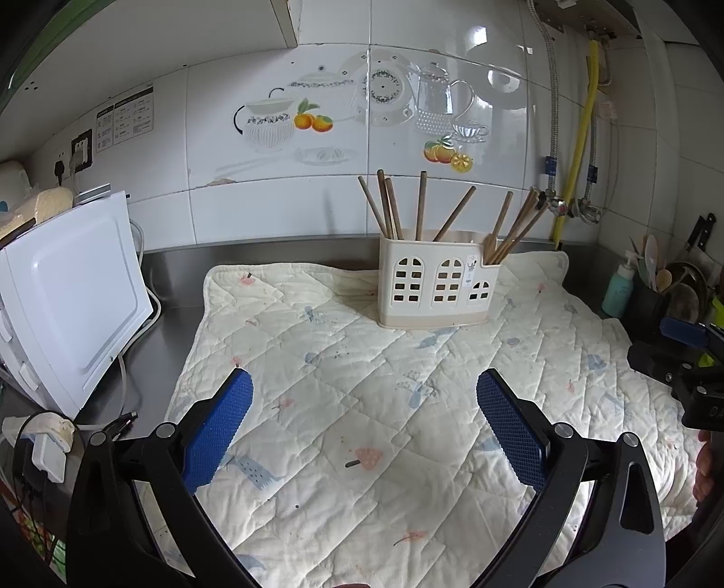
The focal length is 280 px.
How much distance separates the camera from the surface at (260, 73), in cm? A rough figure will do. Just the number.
34
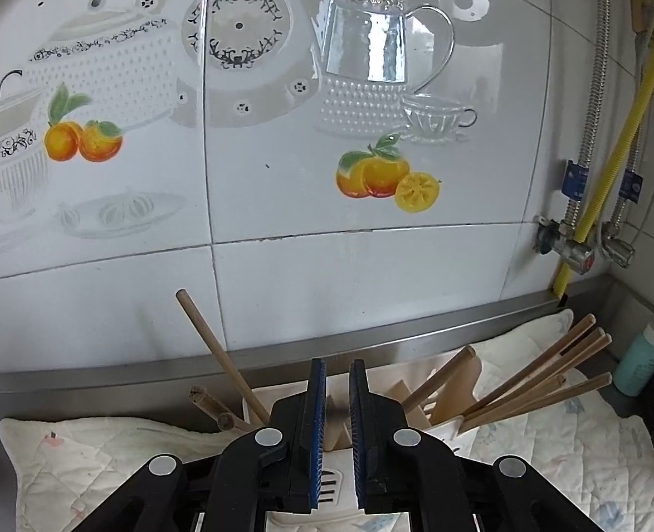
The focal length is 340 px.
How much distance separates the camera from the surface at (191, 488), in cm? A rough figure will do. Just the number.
6
